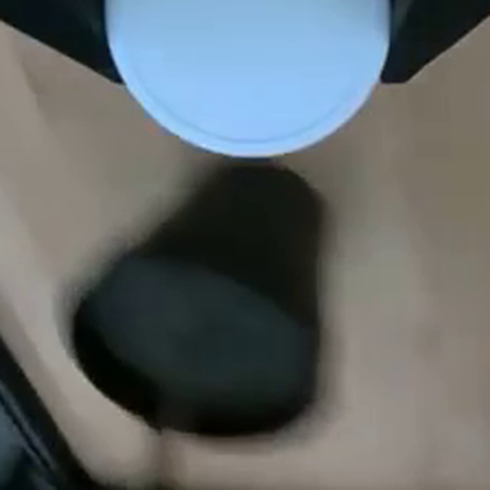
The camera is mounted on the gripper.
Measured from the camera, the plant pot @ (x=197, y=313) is 0.294 m away.
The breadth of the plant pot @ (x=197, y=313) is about 0.097 m.
